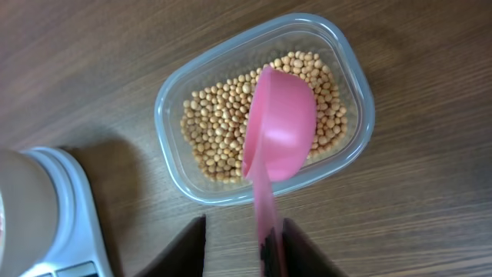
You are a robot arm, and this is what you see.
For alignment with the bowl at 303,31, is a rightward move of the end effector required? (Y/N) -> Y
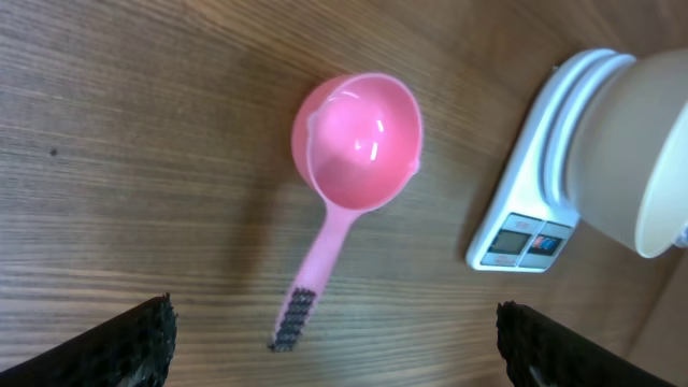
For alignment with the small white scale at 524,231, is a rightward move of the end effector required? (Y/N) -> Y
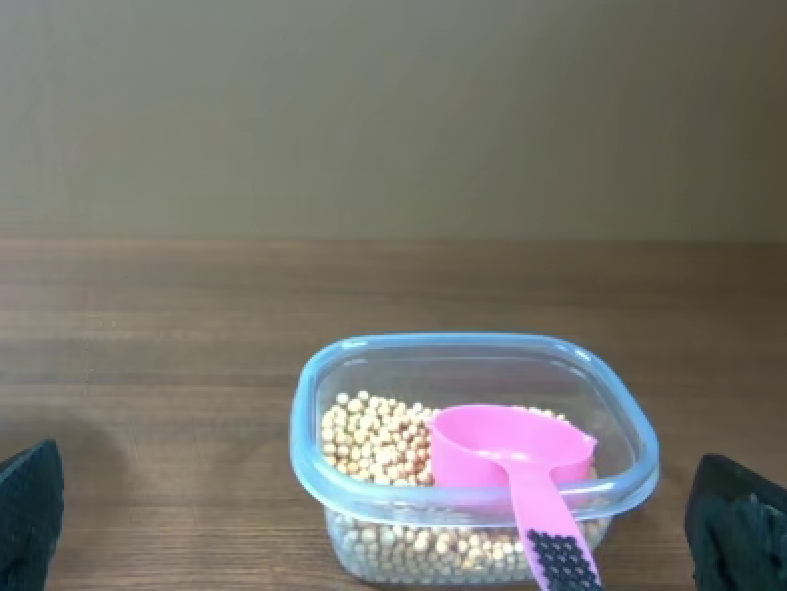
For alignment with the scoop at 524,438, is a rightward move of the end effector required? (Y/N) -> Y
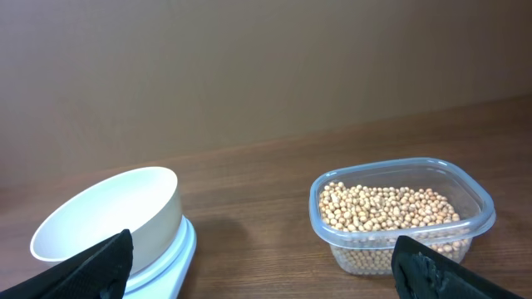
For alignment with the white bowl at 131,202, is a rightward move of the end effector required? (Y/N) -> N
